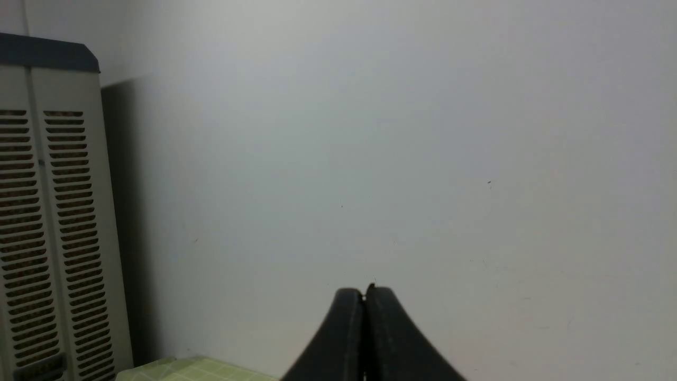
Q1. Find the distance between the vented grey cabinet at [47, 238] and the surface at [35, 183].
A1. ~10.7 cm

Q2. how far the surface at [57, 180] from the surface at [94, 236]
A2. ~14.1 cm

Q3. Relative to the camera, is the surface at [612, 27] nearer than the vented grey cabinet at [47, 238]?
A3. Yes

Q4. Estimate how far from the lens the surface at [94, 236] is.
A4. ~101.1 cm

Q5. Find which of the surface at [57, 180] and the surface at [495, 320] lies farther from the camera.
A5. The surface at [57, 180]

